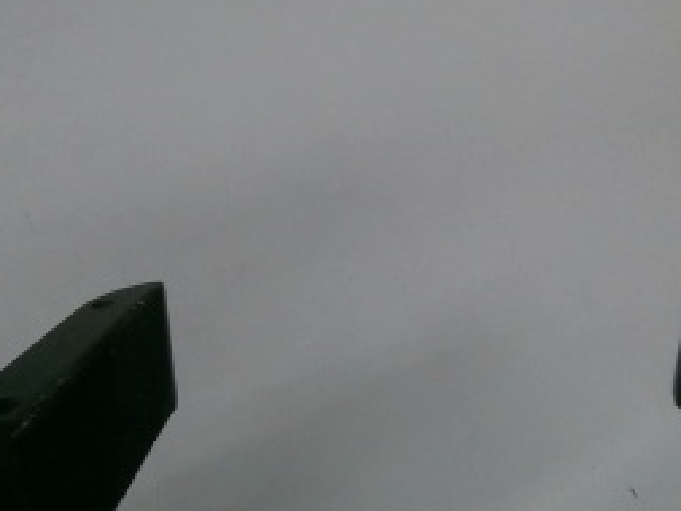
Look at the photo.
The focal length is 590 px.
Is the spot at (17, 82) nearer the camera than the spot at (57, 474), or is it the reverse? the spot at (57, 474)
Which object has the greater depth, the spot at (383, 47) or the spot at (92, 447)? the spot at (383, 47)
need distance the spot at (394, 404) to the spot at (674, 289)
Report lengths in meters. 0.102 m
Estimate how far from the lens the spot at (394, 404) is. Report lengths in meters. 0.151 m
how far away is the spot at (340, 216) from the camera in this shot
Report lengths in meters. 0.186 m
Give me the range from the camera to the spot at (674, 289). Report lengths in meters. 0.182 m
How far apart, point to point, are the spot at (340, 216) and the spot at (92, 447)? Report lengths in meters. 0.121 m
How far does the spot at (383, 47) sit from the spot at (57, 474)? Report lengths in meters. 0.211 m
